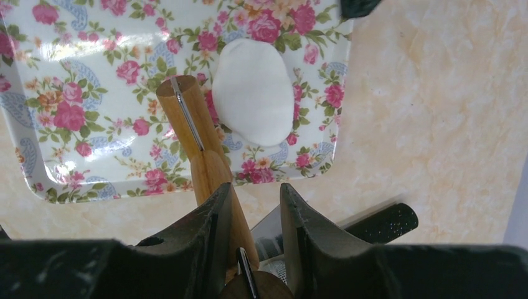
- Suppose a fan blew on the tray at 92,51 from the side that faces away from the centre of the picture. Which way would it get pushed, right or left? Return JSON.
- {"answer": "right"}
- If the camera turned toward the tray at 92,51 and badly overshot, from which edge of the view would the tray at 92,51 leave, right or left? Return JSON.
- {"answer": "right"}
